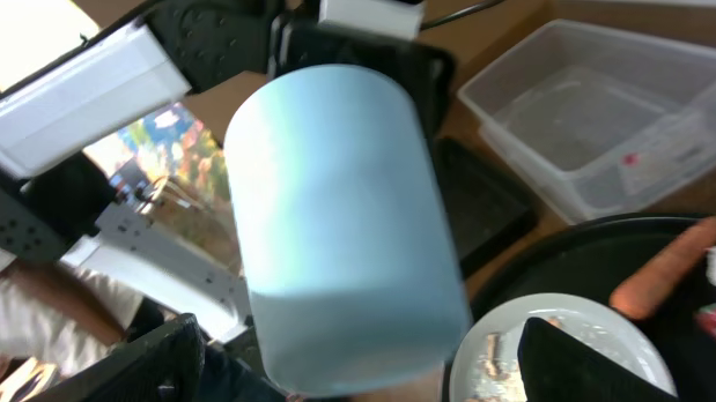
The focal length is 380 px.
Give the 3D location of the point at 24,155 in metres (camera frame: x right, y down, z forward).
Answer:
(-0.257, -0.035, 0.285)

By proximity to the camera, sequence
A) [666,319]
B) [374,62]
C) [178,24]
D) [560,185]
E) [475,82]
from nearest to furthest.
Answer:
1. [374,62]
2. [178,24]
3. [666,319]
4. [560,185]
5. [475,82]

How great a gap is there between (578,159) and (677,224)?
162 mm

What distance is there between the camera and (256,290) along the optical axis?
99 mm

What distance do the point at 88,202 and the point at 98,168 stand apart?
0.05 metres

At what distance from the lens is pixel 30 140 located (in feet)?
0.91

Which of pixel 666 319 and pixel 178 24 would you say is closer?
pixel 178 24

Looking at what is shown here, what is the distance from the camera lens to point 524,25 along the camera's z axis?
0.87m

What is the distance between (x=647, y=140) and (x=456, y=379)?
0.31 metres

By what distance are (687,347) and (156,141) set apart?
2.35 metres

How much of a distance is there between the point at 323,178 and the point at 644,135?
0.39 metres

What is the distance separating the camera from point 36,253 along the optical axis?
0.33 meters

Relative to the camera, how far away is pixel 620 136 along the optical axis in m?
0.49

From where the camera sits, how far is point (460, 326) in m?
0.10

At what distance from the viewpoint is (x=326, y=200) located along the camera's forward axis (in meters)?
0.10

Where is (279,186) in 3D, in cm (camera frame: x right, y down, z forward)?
(-2.1, -0.4, 10.0)

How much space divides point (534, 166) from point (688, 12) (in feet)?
1.32

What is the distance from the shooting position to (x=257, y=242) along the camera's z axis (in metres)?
0.10

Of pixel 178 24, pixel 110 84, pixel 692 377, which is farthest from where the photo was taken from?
pixel 692 377

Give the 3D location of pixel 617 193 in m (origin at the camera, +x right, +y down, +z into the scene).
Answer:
(0.277, -0.008, 0.400)

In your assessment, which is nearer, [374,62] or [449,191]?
[374,62]

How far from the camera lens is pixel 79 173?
0.36 meters

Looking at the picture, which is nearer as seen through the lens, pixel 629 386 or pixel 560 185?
pixel 629 386
